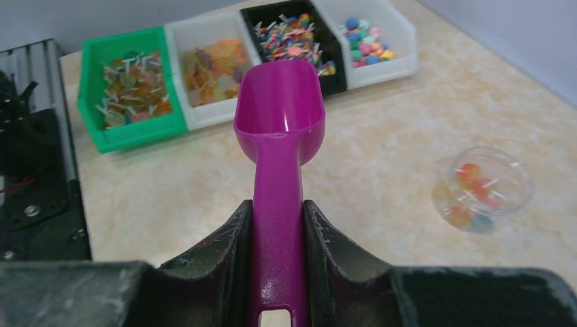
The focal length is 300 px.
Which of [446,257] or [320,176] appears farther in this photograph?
[320,176]

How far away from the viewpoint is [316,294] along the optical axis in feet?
0.281

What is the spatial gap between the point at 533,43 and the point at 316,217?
1.962 feet

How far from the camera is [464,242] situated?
1.128 ft

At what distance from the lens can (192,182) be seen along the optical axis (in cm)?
39.5

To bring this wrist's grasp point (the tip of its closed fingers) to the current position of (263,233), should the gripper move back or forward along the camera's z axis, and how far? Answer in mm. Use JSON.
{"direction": "back", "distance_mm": 30}

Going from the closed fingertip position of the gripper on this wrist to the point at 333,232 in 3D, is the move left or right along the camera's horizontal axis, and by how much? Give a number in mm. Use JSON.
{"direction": "right", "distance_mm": 19}

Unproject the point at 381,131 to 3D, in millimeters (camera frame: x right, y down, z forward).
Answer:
(137, -51, 436)

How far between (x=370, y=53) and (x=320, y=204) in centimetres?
28.5

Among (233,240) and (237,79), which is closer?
(233,240)

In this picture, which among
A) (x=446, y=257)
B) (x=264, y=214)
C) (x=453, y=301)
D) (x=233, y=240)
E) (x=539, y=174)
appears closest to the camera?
(x=453, y=301)

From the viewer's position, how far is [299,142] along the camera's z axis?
0.528 feet

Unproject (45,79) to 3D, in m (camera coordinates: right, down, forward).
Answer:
(-0.429, -0.151, 0.512)

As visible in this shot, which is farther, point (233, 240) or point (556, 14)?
point (556, 14)

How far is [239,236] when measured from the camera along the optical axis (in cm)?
9.7

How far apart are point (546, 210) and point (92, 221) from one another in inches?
22.45

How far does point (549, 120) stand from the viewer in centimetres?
44.1

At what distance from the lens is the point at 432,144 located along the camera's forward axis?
421mm

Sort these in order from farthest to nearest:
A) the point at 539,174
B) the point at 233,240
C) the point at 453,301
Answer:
the point at 539,174
the point at 233,240
the point at 453,301

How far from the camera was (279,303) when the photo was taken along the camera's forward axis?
3.97 inches

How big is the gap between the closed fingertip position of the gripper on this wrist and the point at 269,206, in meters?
0.023

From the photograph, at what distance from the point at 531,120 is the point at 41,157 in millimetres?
704

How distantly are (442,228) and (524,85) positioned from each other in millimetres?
320

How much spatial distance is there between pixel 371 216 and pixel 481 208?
13.1 centimetres

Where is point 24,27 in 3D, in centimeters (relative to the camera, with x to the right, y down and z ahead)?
(-48.9, -25.5, 53.9)

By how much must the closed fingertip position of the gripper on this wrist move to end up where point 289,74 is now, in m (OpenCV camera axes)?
(0.005, -0.091, 0.078)

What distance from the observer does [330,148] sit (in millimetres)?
421
